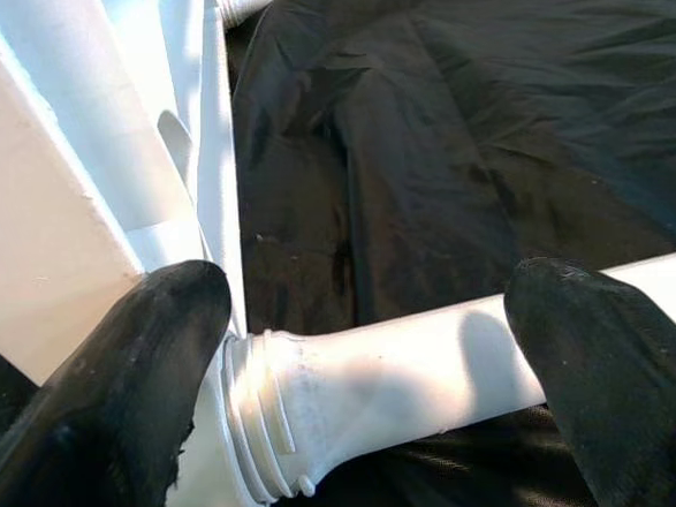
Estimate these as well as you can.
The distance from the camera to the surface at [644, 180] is 19.4 cm.
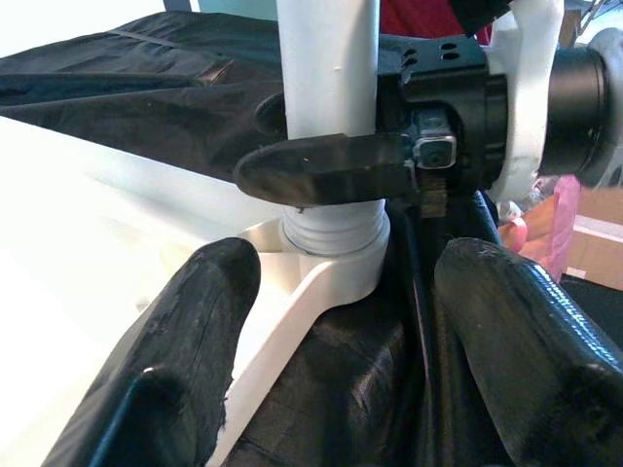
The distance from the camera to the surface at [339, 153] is 13.8 cm.
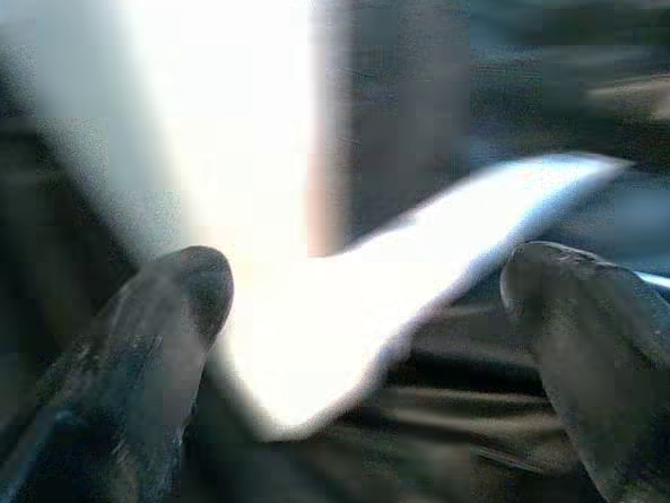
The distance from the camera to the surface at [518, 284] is 9.8 cm.
